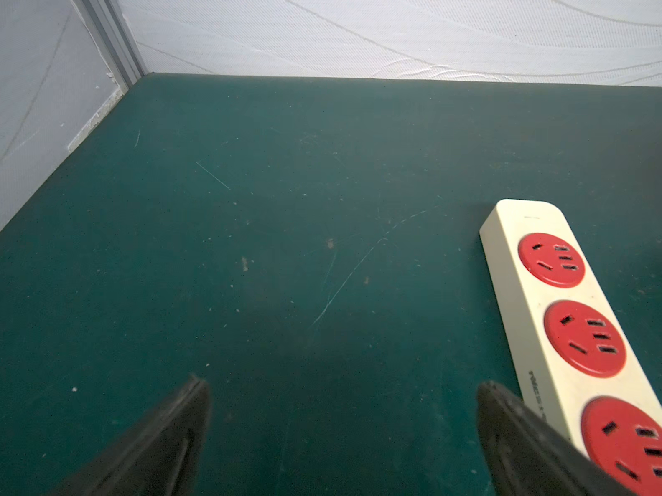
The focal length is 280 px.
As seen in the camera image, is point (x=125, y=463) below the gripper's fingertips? yes
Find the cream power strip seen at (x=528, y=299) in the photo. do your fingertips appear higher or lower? lower
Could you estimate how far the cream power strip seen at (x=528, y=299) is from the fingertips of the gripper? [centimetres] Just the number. 12
